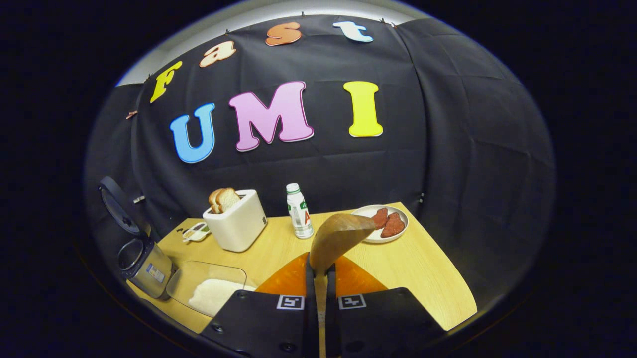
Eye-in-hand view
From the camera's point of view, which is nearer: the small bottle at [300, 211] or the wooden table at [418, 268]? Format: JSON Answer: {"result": "wooden table"}
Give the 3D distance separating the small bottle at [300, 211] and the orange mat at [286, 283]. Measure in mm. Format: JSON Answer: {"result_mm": 378}
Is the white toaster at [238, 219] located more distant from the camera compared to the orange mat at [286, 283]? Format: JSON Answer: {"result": true}
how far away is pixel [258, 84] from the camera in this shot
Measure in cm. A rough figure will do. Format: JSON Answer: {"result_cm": 56}
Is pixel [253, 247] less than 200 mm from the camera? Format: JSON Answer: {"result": false}
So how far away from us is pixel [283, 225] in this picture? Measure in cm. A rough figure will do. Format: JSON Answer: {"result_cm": 59}
